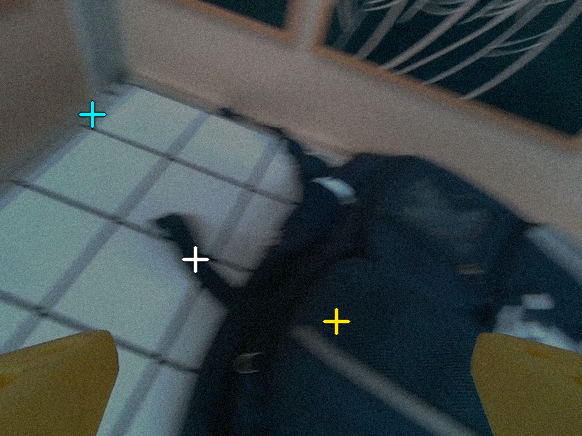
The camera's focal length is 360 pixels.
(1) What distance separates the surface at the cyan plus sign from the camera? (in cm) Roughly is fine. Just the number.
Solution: 42
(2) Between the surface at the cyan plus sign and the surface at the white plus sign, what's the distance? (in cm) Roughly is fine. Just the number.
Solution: 24
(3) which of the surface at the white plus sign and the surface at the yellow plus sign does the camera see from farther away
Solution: surface at the white plus sign
